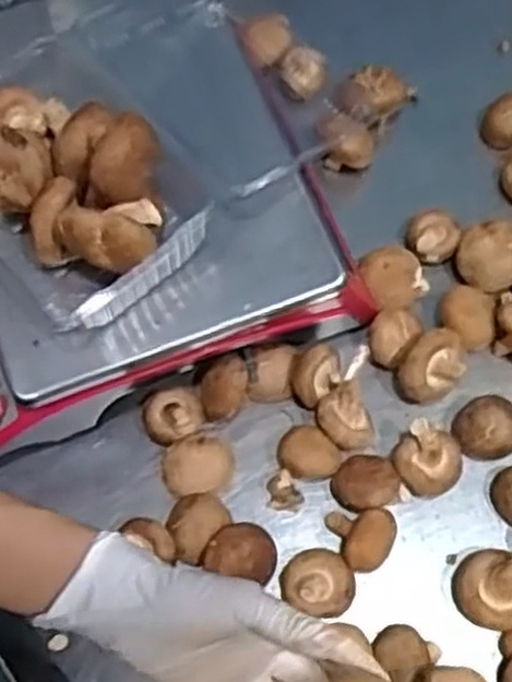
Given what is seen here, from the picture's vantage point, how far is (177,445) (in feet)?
1.845

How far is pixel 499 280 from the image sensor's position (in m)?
0.608

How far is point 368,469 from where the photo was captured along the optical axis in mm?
544

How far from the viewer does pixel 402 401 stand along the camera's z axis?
0.594 m

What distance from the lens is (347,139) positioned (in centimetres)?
64.5

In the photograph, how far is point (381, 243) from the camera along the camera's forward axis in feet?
2.136

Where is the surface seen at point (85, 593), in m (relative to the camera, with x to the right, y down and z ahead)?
(-0.086, 0.129, 0.409)

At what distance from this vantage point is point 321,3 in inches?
30.12

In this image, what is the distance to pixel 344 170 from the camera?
26.77 inches

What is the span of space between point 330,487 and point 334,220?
8.46 inches

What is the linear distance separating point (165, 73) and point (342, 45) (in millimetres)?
228

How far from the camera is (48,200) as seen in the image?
497 millimetres

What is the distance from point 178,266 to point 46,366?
103mm

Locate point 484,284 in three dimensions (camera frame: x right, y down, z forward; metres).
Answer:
(0.170, -0.040, 0.608)

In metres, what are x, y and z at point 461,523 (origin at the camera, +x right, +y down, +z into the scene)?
(0.143, 0.128, 0.554)
